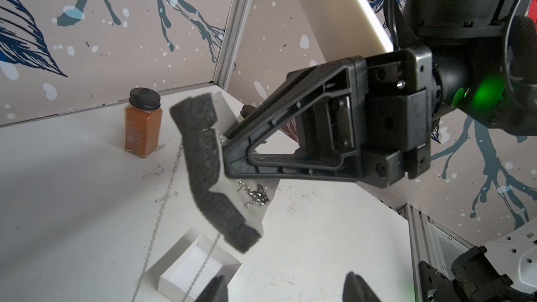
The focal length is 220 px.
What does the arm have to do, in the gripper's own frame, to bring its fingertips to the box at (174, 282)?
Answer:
left by 13.9 cm, down by 16.9 cm and forward by 12.3 cm
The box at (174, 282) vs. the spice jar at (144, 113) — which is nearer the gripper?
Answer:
box
